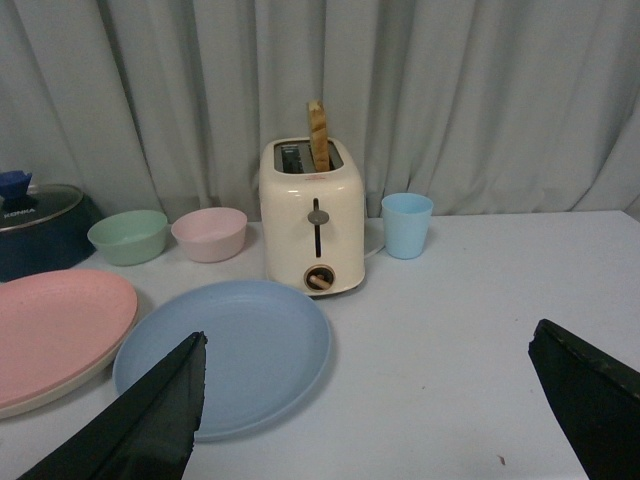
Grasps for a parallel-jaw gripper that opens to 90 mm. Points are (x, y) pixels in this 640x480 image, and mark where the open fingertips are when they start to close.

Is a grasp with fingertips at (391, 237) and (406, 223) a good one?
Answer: Yes

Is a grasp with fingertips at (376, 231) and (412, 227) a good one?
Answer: No

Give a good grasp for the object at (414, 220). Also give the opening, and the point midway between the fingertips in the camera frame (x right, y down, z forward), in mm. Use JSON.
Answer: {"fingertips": [[374, 224], [432, 233]], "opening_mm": 87, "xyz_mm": [122, -23, 591]}

